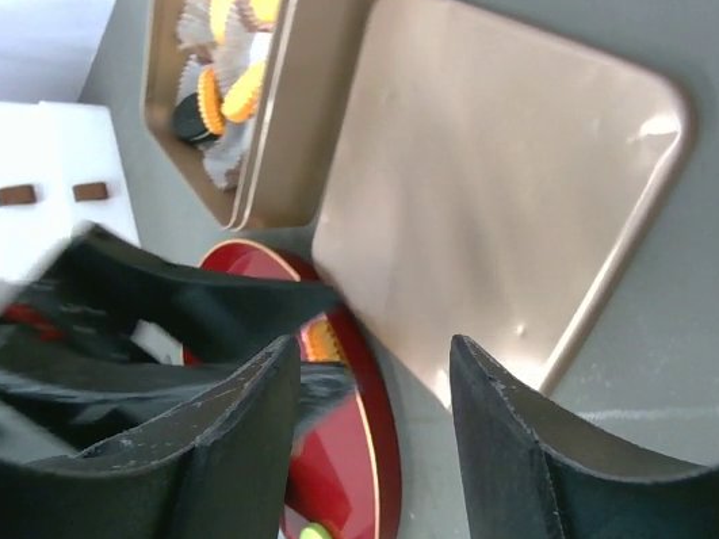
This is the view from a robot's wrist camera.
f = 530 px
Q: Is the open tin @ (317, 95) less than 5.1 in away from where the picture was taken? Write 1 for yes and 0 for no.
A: 0
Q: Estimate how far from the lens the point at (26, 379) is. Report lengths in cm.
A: 16.3 cm from the camera.
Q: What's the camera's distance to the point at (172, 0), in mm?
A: That's 413 mm.
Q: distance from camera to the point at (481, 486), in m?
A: Depth: 0.102 m.
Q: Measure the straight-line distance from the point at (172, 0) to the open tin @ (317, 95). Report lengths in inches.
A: It comes to 7.6 in.
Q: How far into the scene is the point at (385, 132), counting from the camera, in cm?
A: Roughly 29.5 cm from the viewpoint.
